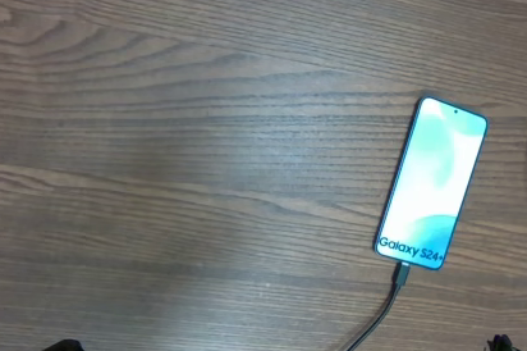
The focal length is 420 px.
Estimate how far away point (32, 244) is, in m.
0.35
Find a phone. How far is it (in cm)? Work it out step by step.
Position in the image: (448, 128)
Edges: (407, 261), (455, 106)
Size in the image = √((455 − 407)² + (261 − 106)²) = 162 px
Physical size ≈ 15.6 cm
Distance from the camera = focal length × physical size ÷ size in the image = 420 × 15.6 ÷ 162 = 40.4 cm
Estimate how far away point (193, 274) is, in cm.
37.9
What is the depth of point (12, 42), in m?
0.33
